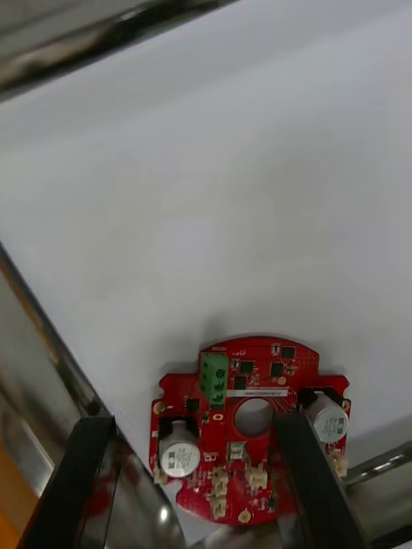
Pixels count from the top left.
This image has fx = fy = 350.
**Question:** How far do you reckon point 100,144 is from the circuit board near 266,378 in centimeters?
**Answer:** 11.7 cm

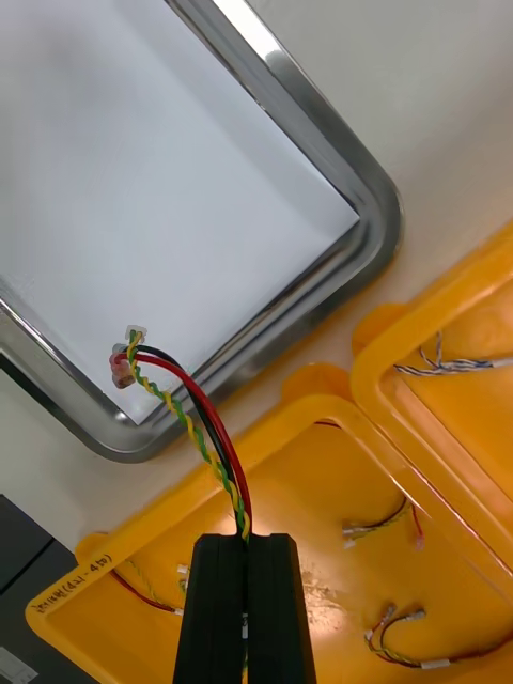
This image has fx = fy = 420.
**Question:** How far do you reckon point 490,25 is from the label near 73,585 in centimeters?
**Answer:** 42.5 cm

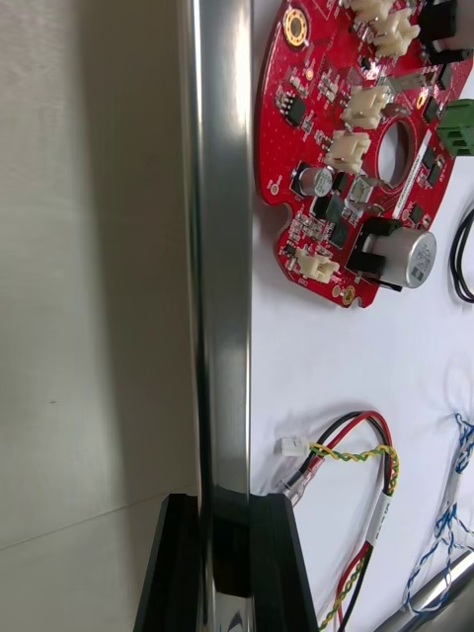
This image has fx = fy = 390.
**Question:** How far do you reckon point 97,16 is from the circuit board near 346,148 in centimeters?
**Answer:** 6.8 cm

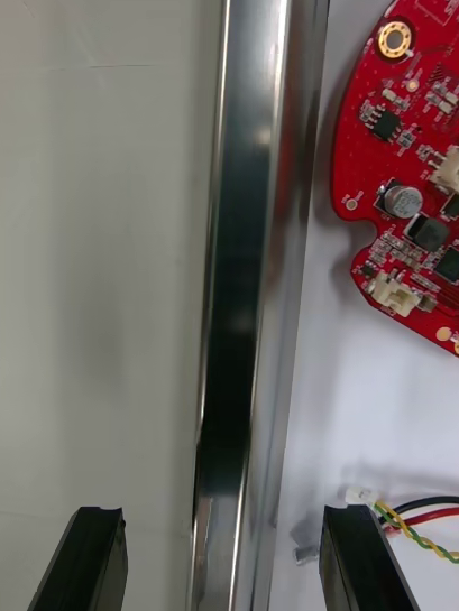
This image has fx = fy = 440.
**Question:** How far do you reckon point 25,242 is from the metal tray near 247,228 in centimeters?
**Answer:** 6.7 cm

